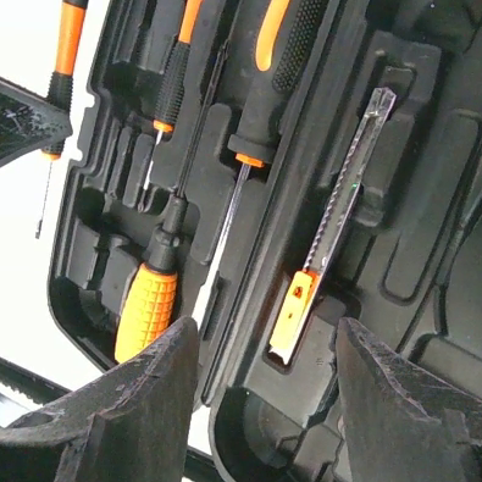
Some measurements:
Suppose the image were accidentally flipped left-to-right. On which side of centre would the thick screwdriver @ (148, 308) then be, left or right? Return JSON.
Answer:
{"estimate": "right"}
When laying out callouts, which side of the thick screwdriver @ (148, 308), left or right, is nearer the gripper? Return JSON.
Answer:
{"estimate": "right"}
